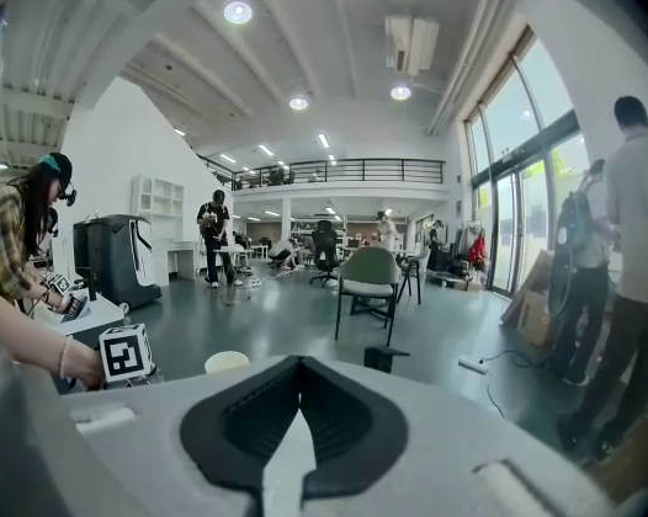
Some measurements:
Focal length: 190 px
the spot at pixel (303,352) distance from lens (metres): 1.27
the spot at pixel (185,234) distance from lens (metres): 3.17
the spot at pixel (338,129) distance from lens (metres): 5.58
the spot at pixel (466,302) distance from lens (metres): 2.64
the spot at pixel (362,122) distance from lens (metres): 5.39
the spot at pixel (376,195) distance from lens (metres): 5.50
